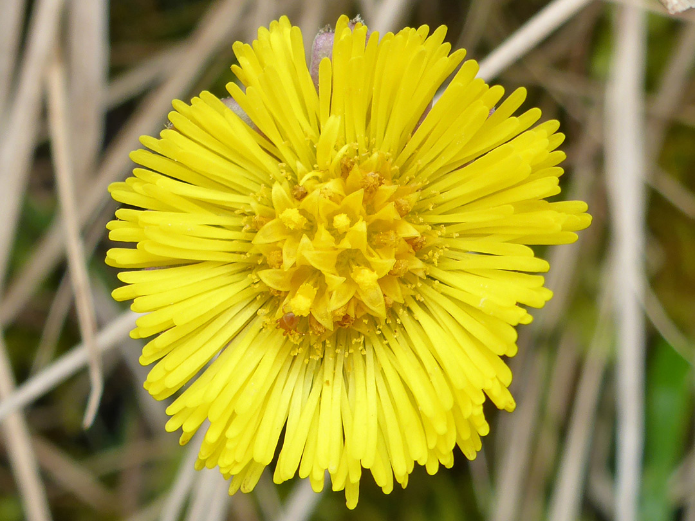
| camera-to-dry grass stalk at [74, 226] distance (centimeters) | 7.0 |
